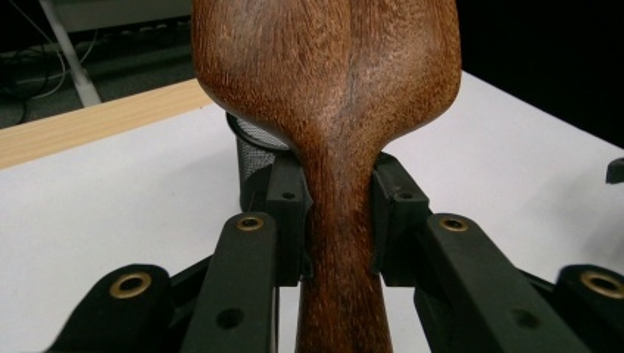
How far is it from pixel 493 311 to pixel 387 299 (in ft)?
0.675

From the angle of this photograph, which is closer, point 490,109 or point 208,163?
point 208,163

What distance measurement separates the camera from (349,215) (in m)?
0.084

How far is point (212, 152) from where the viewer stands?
329 millimetres

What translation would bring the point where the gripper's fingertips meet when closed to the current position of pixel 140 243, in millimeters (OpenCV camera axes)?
(-145, 51, 139)

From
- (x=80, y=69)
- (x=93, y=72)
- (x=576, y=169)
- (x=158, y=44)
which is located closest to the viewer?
(x=576, y=169)

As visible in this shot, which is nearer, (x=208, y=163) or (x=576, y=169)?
(x=208, y=163)

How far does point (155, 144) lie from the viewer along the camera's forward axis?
0.329 m

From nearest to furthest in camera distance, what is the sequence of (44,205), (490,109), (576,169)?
1. (44,205)
2. (576,169)
3. (490,109)

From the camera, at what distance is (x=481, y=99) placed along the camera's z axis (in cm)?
46.1

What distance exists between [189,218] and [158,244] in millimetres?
32

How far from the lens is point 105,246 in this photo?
246 mm

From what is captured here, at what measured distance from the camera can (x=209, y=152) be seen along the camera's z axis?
12.94 inches

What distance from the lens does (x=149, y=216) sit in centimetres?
26.8

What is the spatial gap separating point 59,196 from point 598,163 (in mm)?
575

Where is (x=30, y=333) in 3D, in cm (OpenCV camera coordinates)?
(-17.8, 9.9, 20.1)

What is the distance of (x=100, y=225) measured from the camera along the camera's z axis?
25.8 cm

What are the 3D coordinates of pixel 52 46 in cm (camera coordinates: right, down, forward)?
(-126.3, -63.5, 154.1)

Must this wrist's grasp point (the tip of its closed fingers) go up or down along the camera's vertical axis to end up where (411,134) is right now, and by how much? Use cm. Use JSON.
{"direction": "up", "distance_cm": 5.3}

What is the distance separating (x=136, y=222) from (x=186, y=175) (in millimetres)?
62

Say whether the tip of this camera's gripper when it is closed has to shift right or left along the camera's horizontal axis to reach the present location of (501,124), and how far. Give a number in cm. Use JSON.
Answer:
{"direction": "right", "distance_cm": 24.1}

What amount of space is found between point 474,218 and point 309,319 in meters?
0.274

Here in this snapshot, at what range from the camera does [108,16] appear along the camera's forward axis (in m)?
1.349

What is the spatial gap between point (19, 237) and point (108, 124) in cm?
16.8

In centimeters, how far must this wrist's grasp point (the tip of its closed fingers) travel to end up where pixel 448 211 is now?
23.2

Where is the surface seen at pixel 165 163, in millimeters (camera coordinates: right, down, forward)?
(-143, -12, 312)

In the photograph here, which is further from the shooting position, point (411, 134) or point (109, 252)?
point (411, 134)
